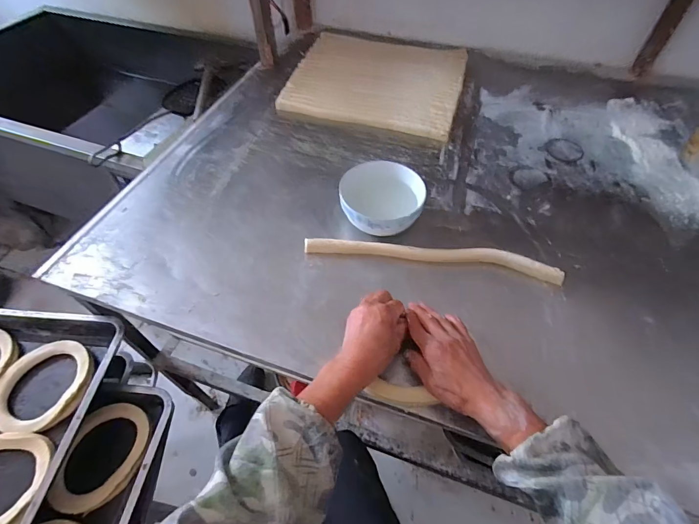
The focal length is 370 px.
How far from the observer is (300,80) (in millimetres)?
980

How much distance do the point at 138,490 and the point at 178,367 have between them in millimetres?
301

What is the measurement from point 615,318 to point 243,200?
0.665 meters

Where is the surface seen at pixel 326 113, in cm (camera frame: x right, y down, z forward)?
(-5.7, -37.6, 93.2)

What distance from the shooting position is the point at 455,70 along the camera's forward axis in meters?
1.027

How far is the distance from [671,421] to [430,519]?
833mm

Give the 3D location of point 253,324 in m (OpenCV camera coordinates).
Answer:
(-0.147, 0.096, 0.566)

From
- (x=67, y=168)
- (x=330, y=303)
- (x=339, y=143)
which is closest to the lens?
(x=330, y=303)

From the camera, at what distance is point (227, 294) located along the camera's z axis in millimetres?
605

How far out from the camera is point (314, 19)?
128.0 cm

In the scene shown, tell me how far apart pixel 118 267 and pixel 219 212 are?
0.197m

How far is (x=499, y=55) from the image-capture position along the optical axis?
42.00 inches

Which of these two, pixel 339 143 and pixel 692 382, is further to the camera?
pixel 339 143

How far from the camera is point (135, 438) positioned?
65.1 cm

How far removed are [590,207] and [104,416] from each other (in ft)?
3.188

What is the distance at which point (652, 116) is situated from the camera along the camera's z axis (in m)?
0.885

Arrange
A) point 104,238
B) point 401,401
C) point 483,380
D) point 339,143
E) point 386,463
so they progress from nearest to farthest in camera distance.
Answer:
1. point 483,380
2. point 401,401
3. point 104,238
4. point 339,143
5. point 386,463

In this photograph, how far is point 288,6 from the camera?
4.064ft

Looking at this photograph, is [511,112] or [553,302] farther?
[511,112]

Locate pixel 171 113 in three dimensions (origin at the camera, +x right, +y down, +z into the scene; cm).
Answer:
(-54.2, -45.2, 112.5)

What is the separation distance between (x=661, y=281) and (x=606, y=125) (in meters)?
0.451

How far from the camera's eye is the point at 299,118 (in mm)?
924

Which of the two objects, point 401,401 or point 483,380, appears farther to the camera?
point 401,401
